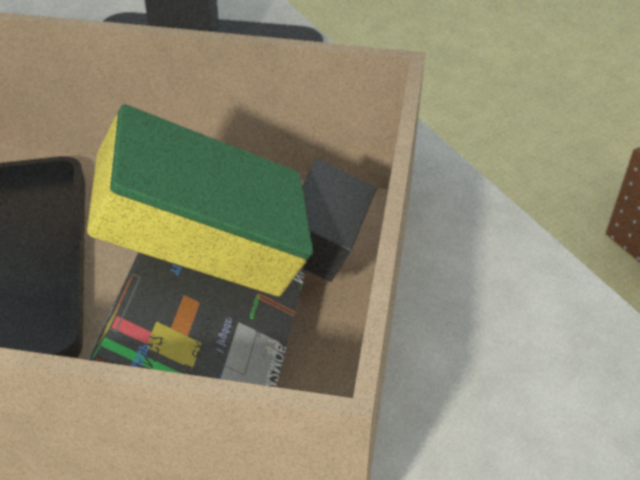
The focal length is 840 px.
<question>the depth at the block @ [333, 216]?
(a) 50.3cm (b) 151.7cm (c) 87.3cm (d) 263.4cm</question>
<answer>a</answer>
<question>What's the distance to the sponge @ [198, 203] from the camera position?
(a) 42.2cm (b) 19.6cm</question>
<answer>a</answer>
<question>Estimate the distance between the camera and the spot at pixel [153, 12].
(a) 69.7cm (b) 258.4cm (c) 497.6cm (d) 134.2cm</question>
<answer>a</answer>
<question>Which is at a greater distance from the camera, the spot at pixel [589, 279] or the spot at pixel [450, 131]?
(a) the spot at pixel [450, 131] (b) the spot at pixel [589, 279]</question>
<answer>a</answer>
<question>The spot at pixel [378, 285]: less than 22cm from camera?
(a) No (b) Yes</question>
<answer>a</answer>
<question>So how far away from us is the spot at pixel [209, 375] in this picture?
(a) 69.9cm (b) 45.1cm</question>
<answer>b</answer>
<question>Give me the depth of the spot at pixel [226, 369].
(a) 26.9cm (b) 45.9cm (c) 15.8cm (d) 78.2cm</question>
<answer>b</answer>
